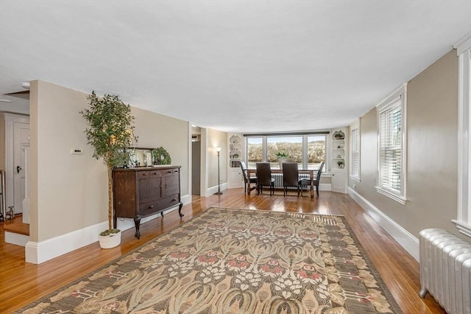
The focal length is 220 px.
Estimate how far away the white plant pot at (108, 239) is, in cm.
312.9
